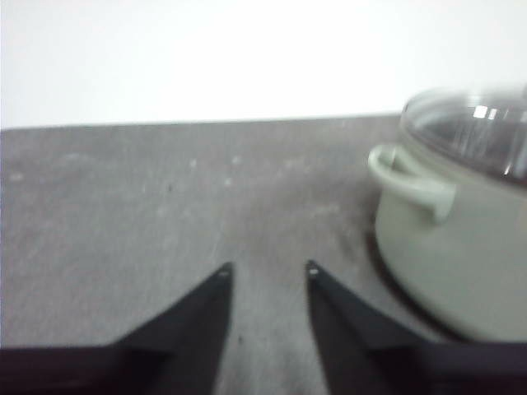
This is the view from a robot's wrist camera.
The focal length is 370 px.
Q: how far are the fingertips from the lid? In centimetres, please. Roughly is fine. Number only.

34

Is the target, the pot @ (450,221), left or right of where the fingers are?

right

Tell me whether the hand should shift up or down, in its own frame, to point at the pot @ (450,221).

down

